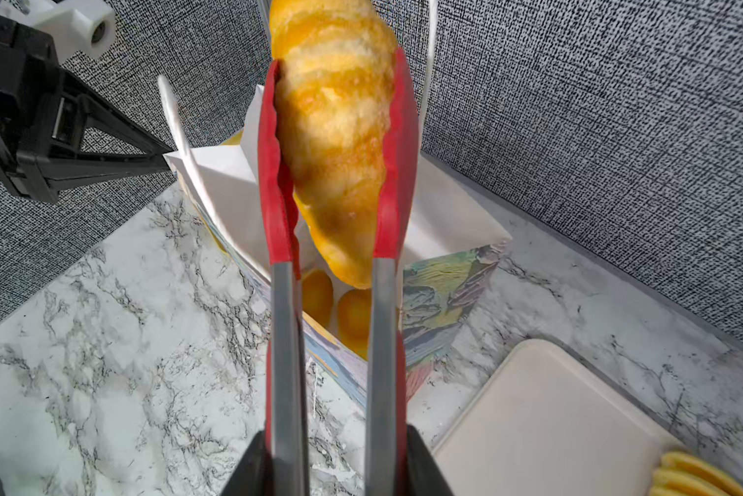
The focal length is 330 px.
The in-plane displacement between the gripper axis and the croissant amounts to 1 millimetre to the left and 101 millimetres up.
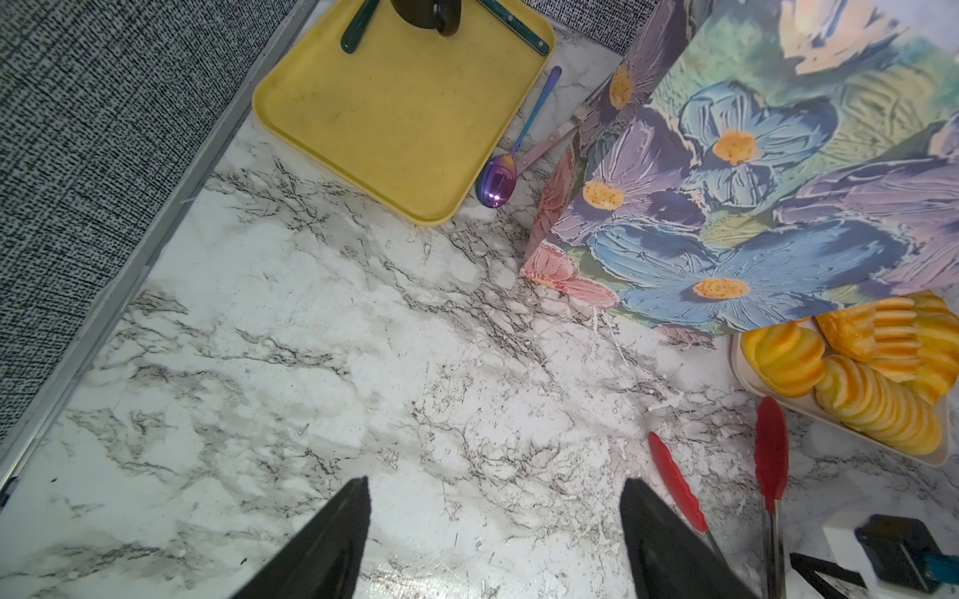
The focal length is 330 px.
The in-plane displacement between the gripper axis and the yellow tray at (401, 113) amounts to 95 millimetres to the left and 98 millimetres up.
